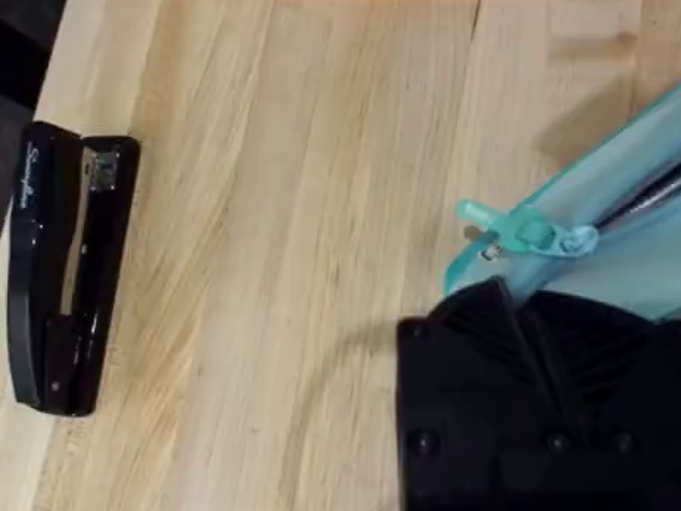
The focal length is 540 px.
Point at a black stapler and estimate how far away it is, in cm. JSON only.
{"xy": [77, 171], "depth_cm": 32.9}
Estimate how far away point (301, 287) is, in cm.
32.0
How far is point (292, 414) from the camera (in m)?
0.307
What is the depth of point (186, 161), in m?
0.358
